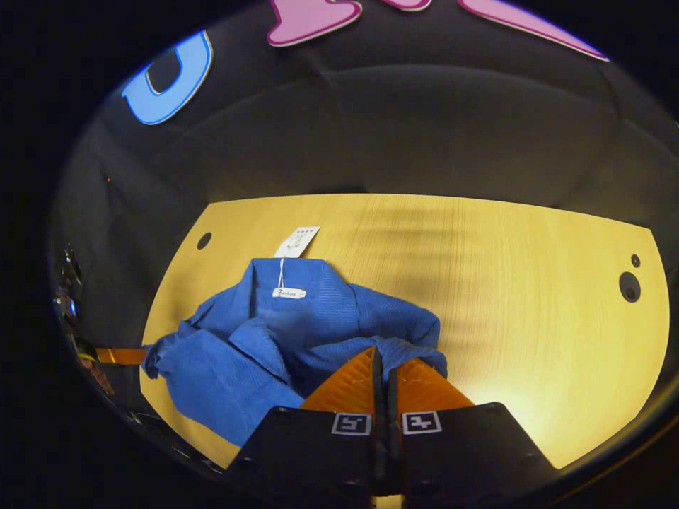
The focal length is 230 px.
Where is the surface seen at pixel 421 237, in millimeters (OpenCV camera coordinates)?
(121, -30, 319)

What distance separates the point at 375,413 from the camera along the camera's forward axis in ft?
0.222

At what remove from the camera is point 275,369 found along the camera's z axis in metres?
0.169

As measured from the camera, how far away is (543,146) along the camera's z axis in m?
0.161

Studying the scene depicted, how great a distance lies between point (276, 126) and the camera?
11.37 inches

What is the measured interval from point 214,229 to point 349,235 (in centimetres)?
40.2

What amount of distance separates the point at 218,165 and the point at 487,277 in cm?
56.7

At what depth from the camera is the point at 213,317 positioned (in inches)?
13.68

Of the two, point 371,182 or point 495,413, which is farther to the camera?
point 371,182

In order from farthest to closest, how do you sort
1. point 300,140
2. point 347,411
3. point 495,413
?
1. point 300,140
2. point 347,411
3. point 495,413

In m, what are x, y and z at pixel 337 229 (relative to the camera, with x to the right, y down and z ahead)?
(-0.004, -0.048, 0.383)

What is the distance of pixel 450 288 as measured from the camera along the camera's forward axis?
26.1cm

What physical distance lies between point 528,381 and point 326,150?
45.5 cm

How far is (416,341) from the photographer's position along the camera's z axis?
0.223 metres

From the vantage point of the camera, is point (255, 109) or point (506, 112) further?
point (255, 109)

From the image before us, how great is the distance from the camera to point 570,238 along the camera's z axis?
0.716 ft

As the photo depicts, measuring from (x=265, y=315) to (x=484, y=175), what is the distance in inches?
15.82

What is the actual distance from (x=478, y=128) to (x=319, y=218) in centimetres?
31.2

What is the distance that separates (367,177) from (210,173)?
393 millimetres

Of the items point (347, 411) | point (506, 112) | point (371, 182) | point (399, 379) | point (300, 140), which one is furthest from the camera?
point (371, 182)

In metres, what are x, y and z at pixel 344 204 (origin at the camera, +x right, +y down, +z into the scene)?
(0.008, -0.104, 0.410)

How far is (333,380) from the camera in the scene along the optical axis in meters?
0.097

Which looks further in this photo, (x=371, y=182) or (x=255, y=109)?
(x=371, y=182)
